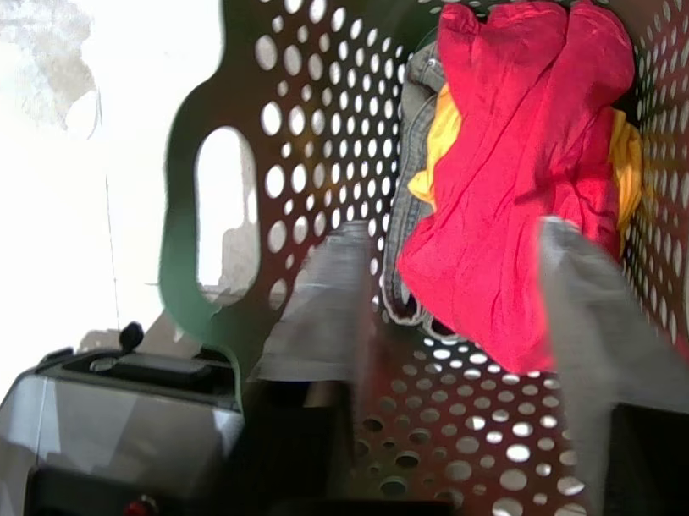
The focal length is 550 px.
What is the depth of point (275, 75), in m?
0.349
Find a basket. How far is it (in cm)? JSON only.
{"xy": [329, 11], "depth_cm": 39.6}
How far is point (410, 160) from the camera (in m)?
0.540
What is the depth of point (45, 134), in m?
0.752
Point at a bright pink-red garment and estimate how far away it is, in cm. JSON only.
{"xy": [537, 63], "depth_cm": 42.7}
